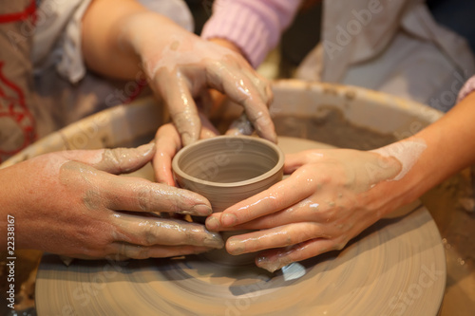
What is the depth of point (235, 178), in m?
0.584
